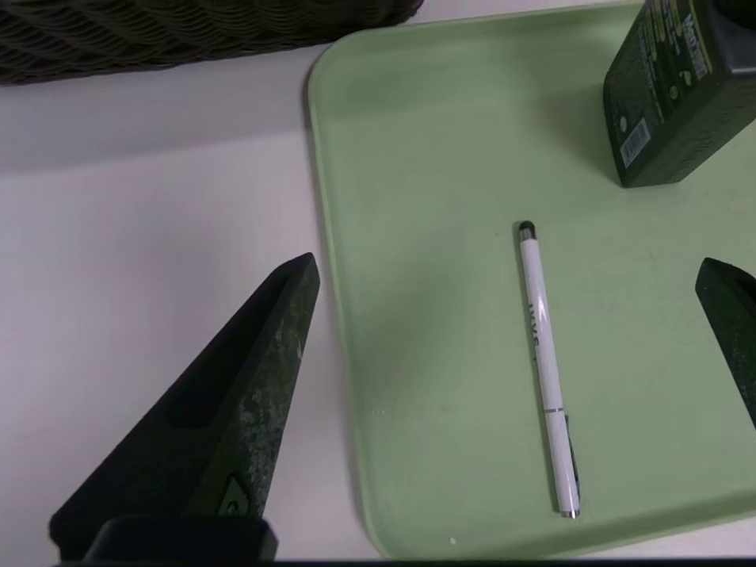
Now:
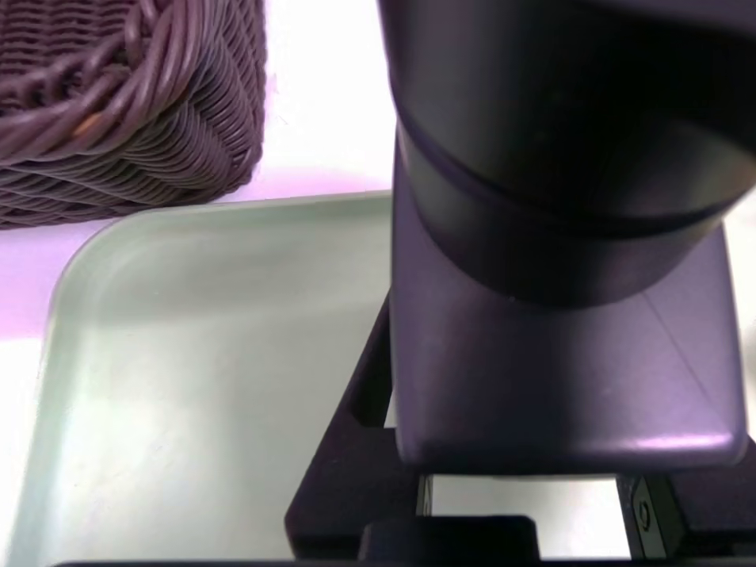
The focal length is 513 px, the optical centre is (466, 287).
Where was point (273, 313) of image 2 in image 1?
[461, 101]
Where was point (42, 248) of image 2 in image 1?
[272, 67]
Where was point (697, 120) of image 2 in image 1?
out of view
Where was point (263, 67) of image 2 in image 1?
out of view
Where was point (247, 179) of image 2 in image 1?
[419, 10]
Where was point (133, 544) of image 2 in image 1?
[402, 246]
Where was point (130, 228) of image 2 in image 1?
[351, 43]
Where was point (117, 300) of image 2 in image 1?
[345, 98]
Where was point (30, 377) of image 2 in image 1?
[294, 154]
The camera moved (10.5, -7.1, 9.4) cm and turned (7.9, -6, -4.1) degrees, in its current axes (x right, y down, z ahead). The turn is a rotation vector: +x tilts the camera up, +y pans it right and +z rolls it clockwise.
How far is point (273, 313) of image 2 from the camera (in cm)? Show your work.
Same point in image 1: (461, 101)
Lens distortion: small
Corrected for the turn = (461, 101) rotated by (-7.9, 6, 4.1) degrees = (524, 179)
Shift in x = 524 - 273 = 251 px
Pixels from centre = 524 - 466 = 58 px
Depth = (focal length * move right - pixels from centre * move ahead) / shift = (513 * 10.5 - 58 * 9.4) / 251 = (5386.5 - 545.2) / 251 = 4841.3 / 251 = 19.3 cm
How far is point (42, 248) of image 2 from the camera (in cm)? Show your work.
Same point in image 1: (272, 67)
Lens distortion: small
Corrected for the turn = (272, 67) rotated by (-7.9, 6, 4.1) degrees = (351, 142)
Shift in x = 351 - 42 = 309 px
Pixels from centre = 351 - 466 = -115 px
Depth = (focal length * move right - pixels from centre * move ahead) / shift = (513 * 10.5 - (-115) * 9.4) / 309 = (5386.5 - (-1081)) / 309 = 6467.5 / 309 = 20.9 cm
